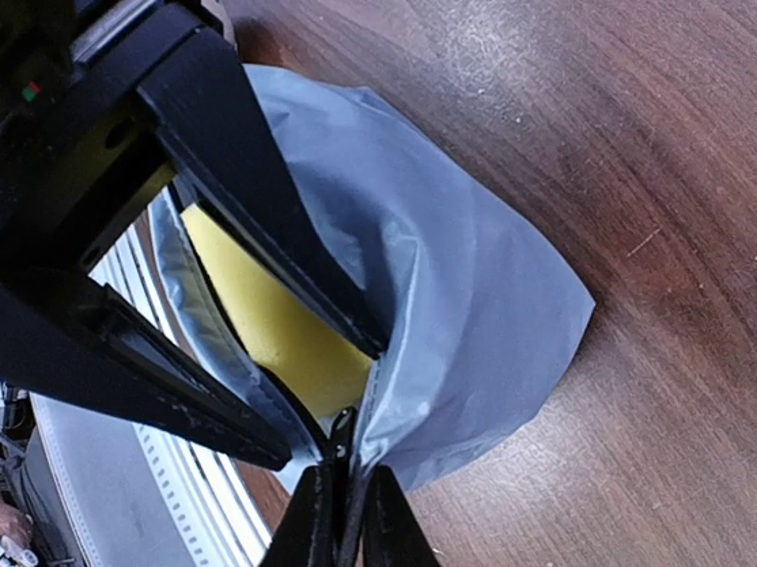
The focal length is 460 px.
If the grey pouch near (x=484, y=307) and the yellow sponge near (x=282, y=335) got mixed up and traded places, where would the grey pouch near (x=484, y=307) sit relative to the yellow sponge near (x=282, y=335) afterward, right or left?
Options: left | right
Answer:
left
Dragging the mouse pointer from the grey pouch near (x=484, y=307) to the yellow sponge near (x=282, y=335) in this image, which way would it move, left or right?
Options: right | left
Answer:
left
